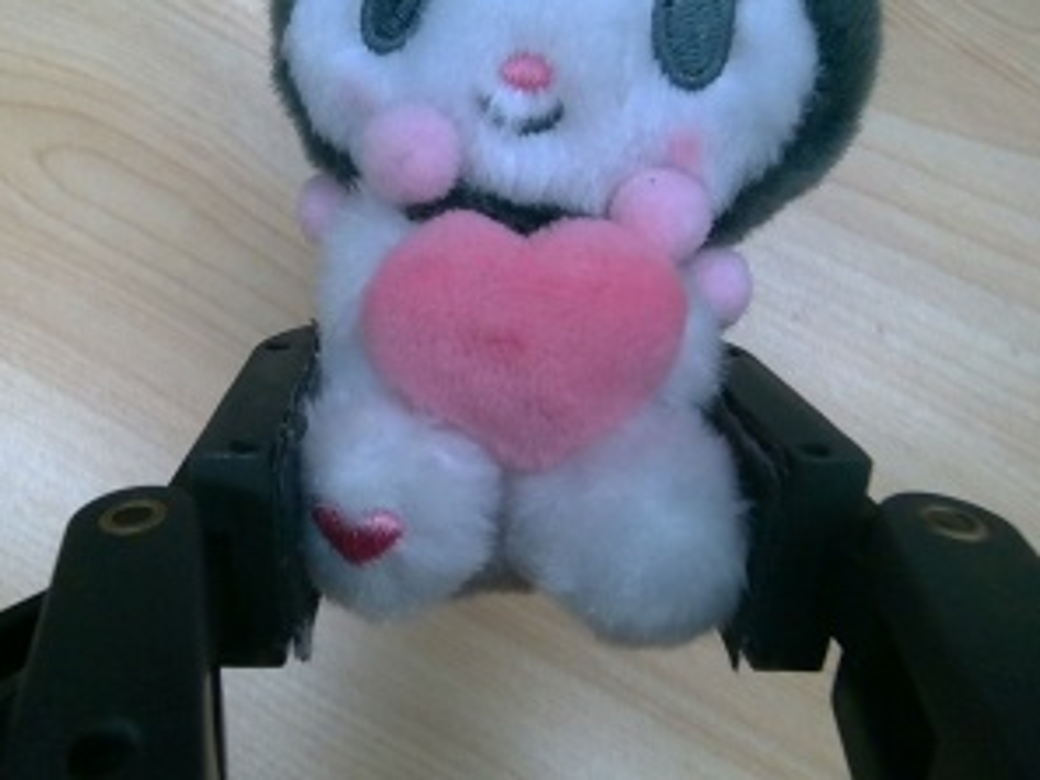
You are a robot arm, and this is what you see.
Input: Is the pink felt heart @ (520, 327) small enough across to fit a 1 centimetre opening?
A: No
B: Yes
Output: A
Input: How far away does the pink felt heart @ (520, 327) sit from the point where this was shot?
A: 12.8 centimetres
B: 27.1 centimetres
C: 6.1 centimetres
D: 2.9 centimetres
Output: C
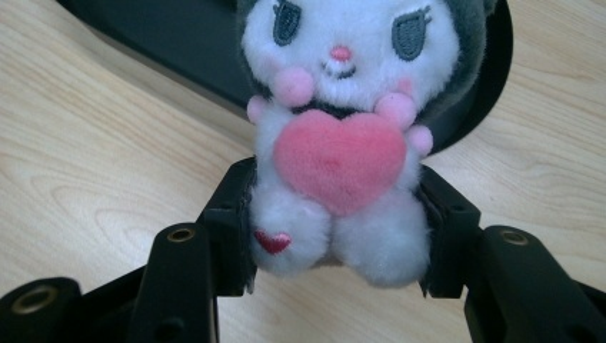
Input: How far away does the pink felt heart @ (338, 156) sit from the point where this was shot?
A: 8.9 centimetres
B: 13.0 centimetres
C: 18.9 centimetres
D: 6.1 centimetres
Output: D
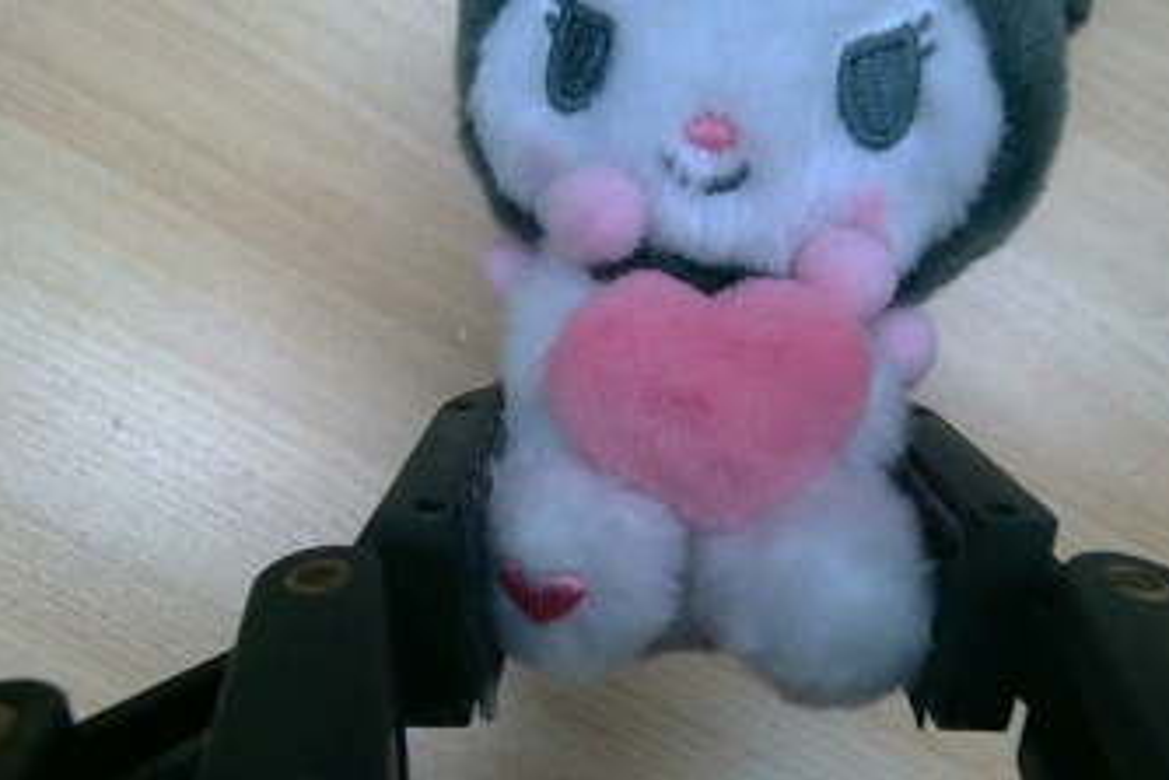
Input: How far away does the pink felt heart @ (708, 390) sit from the point where this was shot?
A: 22.3 centimetres
B: 3.2 centimetres
C: 6.1 centimetres
D: 11.7 centimetres
Output: C
